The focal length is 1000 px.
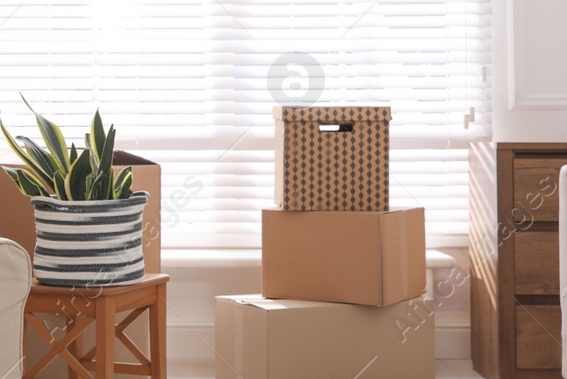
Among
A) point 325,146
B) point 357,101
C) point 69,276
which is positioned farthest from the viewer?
point 357,101

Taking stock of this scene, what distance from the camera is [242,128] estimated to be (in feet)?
12.4

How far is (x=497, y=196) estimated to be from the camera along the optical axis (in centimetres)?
341

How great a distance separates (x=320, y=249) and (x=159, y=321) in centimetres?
77

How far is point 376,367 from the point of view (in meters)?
3.24

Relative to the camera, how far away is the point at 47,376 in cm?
295

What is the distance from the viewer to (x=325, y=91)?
3840 millimetres

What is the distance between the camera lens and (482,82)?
390cm

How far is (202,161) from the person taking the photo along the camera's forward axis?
3.77 m

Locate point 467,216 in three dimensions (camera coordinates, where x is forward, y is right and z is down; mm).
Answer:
(3882, 670, 105)

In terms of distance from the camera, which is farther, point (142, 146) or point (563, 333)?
point (142, 146)

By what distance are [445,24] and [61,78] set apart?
56.8 inches

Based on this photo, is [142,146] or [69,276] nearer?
[69,276]

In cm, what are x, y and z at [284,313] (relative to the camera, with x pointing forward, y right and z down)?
(310, 0, 38)

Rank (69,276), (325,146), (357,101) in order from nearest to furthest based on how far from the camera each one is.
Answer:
(69,276)
(325,146)
(357,101)

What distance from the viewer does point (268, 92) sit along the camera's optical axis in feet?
12.5

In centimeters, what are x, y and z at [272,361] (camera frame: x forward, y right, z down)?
(308, -3, 53)

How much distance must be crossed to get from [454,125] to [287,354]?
1251mm

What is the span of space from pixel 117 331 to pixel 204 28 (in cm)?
148

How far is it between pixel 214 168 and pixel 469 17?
1099 millimetres

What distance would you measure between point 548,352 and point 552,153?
2.11 ft

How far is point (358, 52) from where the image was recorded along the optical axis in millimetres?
3874

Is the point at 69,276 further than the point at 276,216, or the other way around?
the point at 276,216
